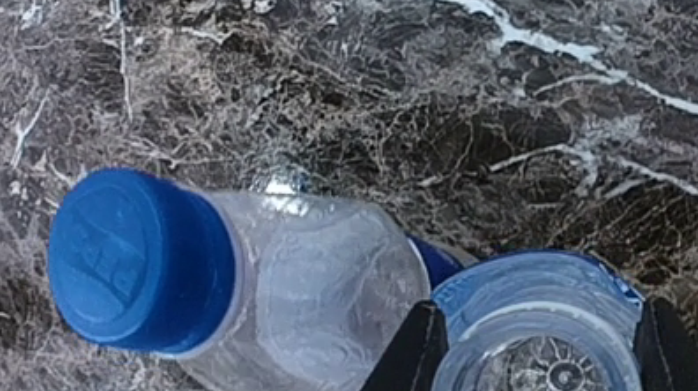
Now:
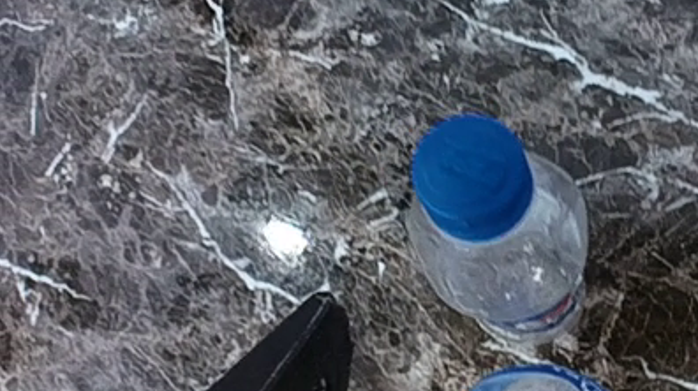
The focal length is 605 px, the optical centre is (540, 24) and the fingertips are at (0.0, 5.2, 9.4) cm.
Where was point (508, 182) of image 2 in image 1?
[143, 289]
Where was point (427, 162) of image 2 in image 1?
[61, 248]
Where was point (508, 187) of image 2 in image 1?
[143, 298]
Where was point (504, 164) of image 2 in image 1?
[140, 261]
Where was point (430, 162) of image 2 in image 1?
[63, 248]
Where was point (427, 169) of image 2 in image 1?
[60, 258]
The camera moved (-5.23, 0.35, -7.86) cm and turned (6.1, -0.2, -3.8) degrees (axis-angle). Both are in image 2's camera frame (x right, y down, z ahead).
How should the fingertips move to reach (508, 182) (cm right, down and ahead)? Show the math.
Match in image 1: (143, 289)
Lens distortion: too large to triangulate
Depth by eye ≈ 14.6 cm
Right of the camera = (x - centre x) × depth / focal length = (508 - 540) × 14.6 / 605 = -0.8 cm
Down from the camera = (y - centre y) × depth / focal length = (182 - 24) × 14.6 / 605 = 3.8 cm
From the fingertips = (right, down, depth) - fingertips = (-0.8, 3.8, 14.6) - (0.0, 5.2, 9.4) = (-0.8, -1.4, 5.2) cm
Between the fingers? no
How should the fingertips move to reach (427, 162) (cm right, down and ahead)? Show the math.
Match in image 1: (61, 248)
Lens distortion: too large to triangulate
Depth by eye ≈ 14.8 cm
Right of the camera ≈ -2.9 cm
Down from the camera ≈ 3.5 cm
From the fingertips = (right, down, depth) - fingertips = (-2.9, 3.5, 14.8) - (0.0, 5.2, 9.4) = (-2.9, -1.7, 5.4) cm
Between the fingers? no
